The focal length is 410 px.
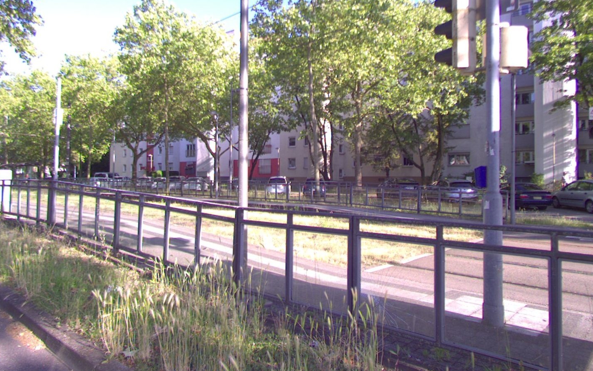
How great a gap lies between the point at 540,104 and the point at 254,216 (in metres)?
30.3

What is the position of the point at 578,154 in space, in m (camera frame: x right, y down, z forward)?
(24.97, -2.70, 37.13)

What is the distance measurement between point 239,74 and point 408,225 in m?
8.94

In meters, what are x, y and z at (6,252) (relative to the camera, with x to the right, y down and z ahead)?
(-4.50, 1.00, 6.34)

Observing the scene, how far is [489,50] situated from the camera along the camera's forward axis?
3988 mm

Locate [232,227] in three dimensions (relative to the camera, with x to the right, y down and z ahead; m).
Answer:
(-1.75, 1.10, 11.31)

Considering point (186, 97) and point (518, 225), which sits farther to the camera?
point (186, 97)

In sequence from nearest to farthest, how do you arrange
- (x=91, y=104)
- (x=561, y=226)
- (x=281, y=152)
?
(x=561, y=226) < (x=91, y=104) < (x=281, y=152)

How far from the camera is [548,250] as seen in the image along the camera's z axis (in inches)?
322

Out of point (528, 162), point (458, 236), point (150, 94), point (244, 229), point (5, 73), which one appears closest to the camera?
point (458, 236)

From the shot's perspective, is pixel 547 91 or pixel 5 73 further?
pixel 547 91

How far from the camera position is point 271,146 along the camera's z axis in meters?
56.4

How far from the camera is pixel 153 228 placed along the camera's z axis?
873cm

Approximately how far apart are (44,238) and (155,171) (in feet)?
219

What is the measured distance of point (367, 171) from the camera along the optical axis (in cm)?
4802

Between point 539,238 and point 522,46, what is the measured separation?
763 centimetres

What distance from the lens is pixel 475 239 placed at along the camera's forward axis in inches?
372

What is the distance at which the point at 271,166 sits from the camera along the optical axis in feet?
185

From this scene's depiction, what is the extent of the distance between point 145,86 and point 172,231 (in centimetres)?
2434

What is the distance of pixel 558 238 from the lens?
1001cm

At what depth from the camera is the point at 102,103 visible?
35.0 metres

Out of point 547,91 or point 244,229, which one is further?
point 547,91

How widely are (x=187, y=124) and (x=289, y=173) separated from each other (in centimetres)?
1709
